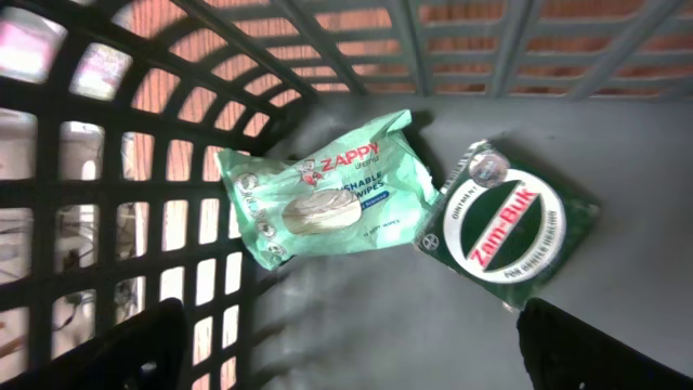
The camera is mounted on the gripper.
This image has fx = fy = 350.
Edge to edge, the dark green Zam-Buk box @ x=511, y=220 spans 67 mm.
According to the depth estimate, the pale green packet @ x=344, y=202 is 186 mm from the camera.
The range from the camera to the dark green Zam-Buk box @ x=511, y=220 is 168 mm.
